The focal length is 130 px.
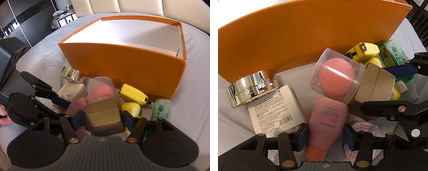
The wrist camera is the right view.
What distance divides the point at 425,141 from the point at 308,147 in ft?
0.40

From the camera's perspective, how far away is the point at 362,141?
0.08 meters

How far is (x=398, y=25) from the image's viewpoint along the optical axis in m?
0.16

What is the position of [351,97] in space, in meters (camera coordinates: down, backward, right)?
(0.014, -0.144, 0.033)

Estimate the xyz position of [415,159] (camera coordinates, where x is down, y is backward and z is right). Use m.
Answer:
(0.041, -0.048, 0.052)

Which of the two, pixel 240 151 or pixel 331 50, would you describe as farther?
pixel 331 50

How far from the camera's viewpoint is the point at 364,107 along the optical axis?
128mm

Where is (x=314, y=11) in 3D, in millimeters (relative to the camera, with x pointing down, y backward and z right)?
(-74, -111, -9)

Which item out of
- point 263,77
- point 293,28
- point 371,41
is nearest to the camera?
point 293,28

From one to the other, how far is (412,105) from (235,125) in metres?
0.23

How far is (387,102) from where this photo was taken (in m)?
0.11

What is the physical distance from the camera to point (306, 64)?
0.668 feet

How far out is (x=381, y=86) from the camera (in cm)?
14.1

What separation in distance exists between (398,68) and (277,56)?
159 millimetres

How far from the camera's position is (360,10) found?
123 mm

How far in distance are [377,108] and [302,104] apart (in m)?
0.10

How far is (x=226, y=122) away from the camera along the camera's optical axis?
0.503 feet

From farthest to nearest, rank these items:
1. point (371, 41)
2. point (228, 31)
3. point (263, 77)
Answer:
point (371, 41)
point (263, 77)
point (228, 31)

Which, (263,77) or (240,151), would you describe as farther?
(263,77)

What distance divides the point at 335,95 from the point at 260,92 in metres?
0.09

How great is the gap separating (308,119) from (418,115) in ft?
0.45

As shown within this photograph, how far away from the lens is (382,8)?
4.88 inches

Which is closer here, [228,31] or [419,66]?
[228,31]
